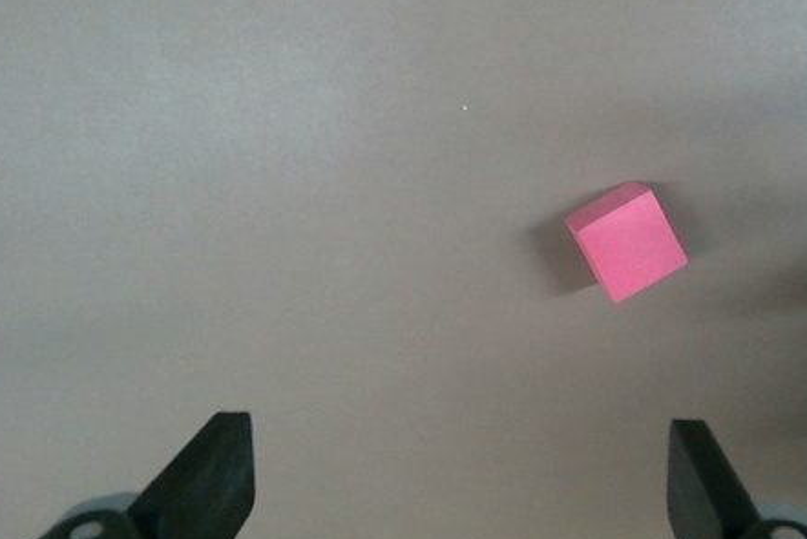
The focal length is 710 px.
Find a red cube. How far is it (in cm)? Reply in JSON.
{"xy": [627, 243], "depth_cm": 49.1}
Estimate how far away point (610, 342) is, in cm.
56.0
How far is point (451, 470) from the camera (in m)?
0.568
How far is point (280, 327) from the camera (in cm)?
54.7
